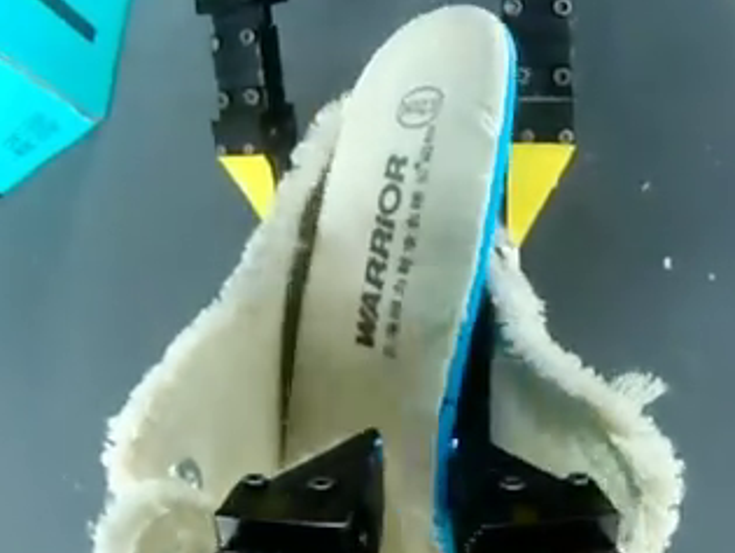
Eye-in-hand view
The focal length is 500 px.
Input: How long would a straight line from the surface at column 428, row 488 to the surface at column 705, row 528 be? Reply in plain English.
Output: It comes to 0.117 m.
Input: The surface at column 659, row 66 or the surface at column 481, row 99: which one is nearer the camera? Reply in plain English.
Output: The surface at column 481, row 99 is nearer.
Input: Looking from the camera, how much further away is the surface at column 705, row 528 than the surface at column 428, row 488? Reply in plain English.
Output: It's 0.026 m deeper.
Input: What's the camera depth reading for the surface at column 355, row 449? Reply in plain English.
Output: I'd say 0.102 m.
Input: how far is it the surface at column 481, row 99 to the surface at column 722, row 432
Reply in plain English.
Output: It's about 0.140 m.
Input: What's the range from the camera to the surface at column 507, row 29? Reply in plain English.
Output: I'd say 0.121 m.
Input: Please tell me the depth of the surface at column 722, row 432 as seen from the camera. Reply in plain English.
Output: 0.134 m or so.
